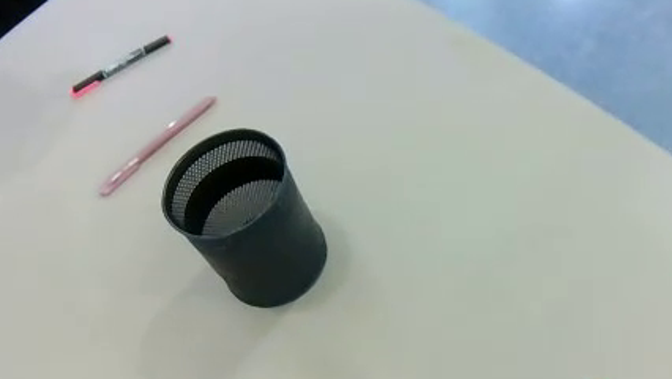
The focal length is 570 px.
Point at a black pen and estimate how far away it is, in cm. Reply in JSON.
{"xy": [92, 82], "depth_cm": 56.2}
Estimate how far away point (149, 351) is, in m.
0.393
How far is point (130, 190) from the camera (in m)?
0.477
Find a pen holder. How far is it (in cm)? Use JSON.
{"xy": [232, 201], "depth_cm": 39.6}
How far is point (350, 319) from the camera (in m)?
0.388
